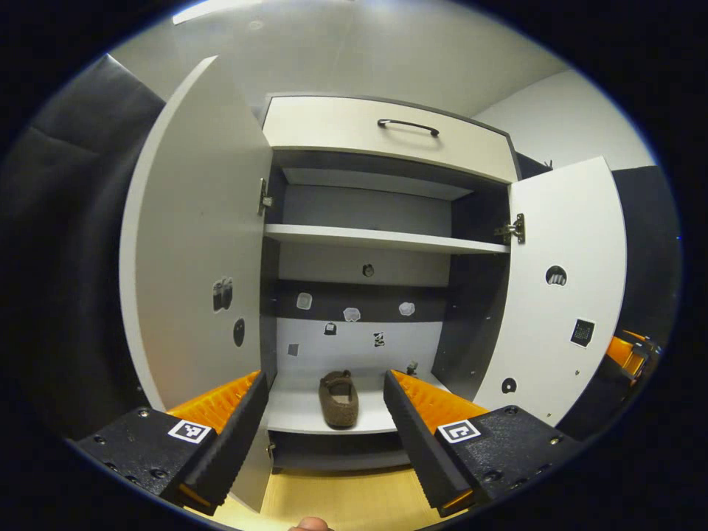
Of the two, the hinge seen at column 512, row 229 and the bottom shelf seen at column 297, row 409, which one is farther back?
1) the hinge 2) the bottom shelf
2) the bottom shelf
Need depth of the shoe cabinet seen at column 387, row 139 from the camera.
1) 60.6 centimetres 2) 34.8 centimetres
2) 34.8 centimetres
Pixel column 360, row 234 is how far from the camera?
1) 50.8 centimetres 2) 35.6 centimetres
2) 35.6 centimetres
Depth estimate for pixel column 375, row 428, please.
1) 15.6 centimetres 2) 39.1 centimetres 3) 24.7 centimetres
2) 39.1 centimetres
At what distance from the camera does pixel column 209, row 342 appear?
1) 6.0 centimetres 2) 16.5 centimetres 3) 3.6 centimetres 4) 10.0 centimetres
2) 16.5 centimetres
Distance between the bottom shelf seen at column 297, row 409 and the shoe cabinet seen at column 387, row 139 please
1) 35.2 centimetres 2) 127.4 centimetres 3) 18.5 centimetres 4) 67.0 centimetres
4) 67.0 centimetres
